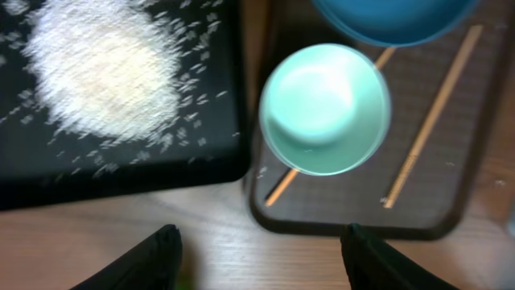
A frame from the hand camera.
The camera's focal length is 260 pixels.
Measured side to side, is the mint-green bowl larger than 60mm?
yep
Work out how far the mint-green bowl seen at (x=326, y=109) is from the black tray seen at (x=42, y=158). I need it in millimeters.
290
